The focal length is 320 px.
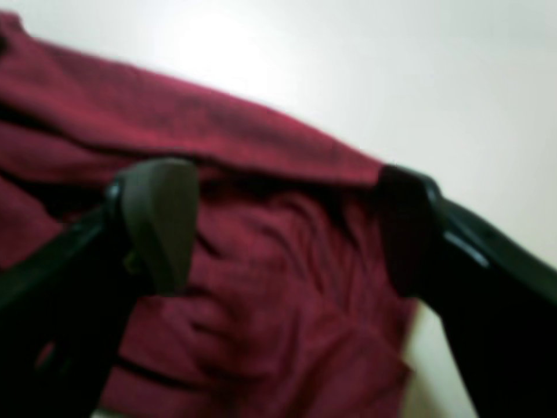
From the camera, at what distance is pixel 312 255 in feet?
0.536

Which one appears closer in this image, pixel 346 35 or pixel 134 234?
pixel 134 234

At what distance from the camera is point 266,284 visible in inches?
6.06

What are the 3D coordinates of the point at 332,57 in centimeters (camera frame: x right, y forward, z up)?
(3.3, 19.3, 9.2)

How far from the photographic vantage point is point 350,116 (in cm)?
18.6

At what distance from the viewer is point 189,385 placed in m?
0.146

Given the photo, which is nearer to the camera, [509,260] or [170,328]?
[509,260]

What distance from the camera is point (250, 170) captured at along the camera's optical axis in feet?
0.542

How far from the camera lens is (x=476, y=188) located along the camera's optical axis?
0.591 ft

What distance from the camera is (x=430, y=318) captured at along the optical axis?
0.165 meters

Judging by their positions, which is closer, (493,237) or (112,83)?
(493,237)

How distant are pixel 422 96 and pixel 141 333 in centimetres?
20.0

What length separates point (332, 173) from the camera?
16.2 centimetres

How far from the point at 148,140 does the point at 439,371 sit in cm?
18.8

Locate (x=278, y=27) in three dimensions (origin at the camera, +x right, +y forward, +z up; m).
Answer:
(0.000, 0.195, 0.111)

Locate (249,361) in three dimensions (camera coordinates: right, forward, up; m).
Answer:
(-0.013, 0.145, -0.070)

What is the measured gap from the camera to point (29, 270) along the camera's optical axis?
62mm

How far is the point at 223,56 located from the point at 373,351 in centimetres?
18.0

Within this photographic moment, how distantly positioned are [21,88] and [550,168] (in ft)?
0.934

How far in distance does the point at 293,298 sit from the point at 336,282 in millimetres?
24

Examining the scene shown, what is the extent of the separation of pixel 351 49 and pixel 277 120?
74 millimetres
